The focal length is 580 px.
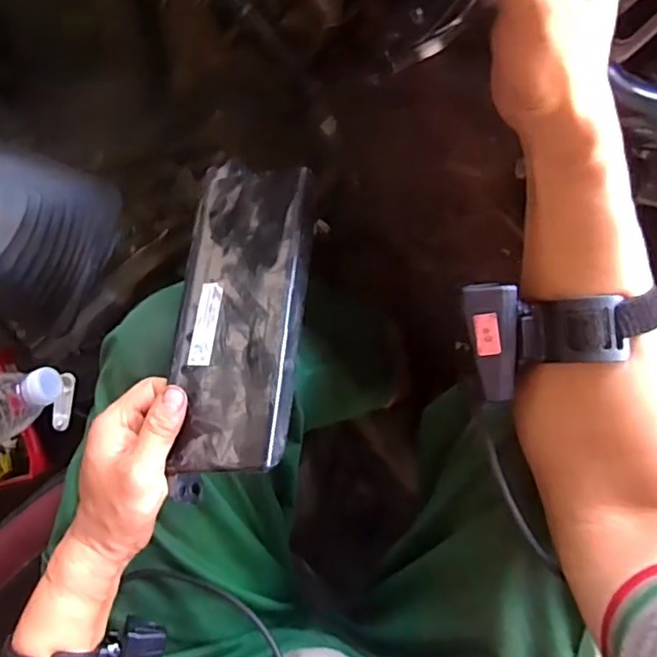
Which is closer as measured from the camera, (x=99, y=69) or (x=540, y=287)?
(x=540, y=287)

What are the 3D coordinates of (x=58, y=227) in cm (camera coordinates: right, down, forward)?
(-23.7, -8.8, 47.1)

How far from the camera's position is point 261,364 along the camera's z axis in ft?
1.19

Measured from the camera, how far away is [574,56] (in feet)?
0.97

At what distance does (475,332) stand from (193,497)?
21.1 cm

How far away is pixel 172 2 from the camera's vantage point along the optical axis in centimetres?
82.3

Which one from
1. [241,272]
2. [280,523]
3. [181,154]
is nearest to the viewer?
[241,272]

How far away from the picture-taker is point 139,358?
1.394 ft

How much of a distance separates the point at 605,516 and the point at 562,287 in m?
0.13

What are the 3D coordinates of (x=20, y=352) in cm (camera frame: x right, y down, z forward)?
(-33.6, 2.6, 58.2)

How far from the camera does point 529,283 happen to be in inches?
14.64

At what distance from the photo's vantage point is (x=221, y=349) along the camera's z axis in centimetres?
38.3

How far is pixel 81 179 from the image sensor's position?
0.49 m

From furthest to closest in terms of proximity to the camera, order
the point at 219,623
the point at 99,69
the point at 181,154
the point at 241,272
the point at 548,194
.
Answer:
the point at 99,69 > the point at 181,154 > the point at 219,623 > the point at 241,272 > the point at 548,194

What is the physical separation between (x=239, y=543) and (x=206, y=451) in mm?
139

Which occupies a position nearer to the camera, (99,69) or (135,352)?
(135,352)

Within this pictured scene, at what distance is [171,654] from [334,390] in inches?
11.17

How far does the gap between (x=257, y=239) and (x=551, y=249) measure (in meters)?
0.18

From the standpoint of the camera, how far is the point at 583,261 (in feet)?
1.11

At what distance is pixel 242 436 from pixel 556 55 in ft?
0.84

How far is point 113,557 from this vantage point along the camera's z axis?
1.186ft

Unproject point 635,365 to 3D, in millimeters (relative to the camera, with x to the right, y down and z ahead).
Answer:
(158, 20, 338)

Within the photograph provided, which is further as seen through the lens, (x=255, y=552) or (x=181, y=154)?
(x=181, y=154)
